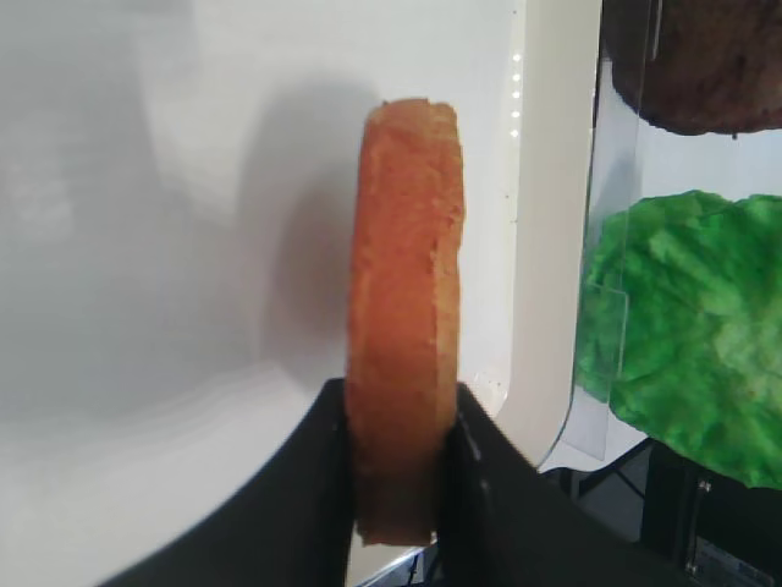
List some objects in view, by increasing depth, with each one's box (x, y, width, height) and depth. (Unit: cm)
white tray: [0, 0, 599, 587], 14.2 cm
green lettuce: [576, 191, 206, 297], 24.5 cm
clear plastic container: [562, 0, 220, 461], 25.5 cm

